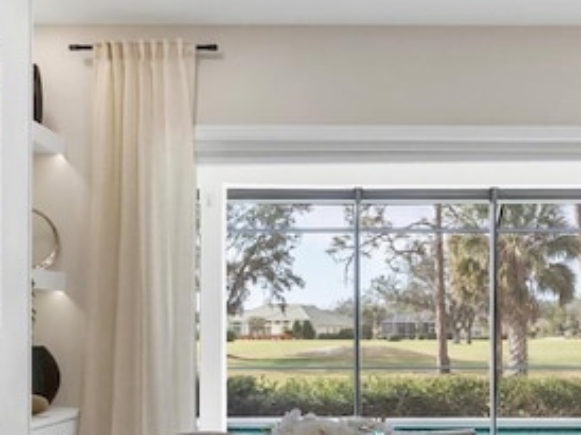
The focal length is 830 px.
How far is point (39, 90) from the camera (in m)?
4.49
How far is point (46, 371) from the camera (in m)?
4.52
